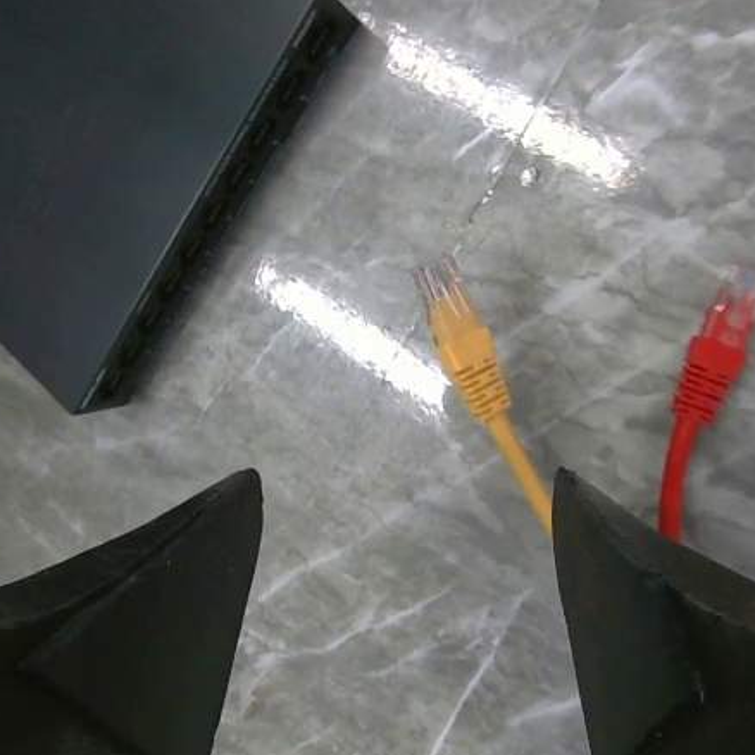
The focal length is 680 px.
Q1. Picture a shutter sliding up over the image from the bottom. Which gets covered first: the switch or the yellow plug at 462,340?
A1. The yellow plug

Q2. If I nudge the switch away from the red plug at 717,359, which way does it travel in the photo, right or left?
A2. Left

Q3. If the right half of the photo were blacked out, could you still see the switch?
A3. Yes

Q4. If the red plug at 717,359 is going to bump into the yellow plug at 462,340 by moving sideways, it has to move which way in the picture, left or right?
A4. Left

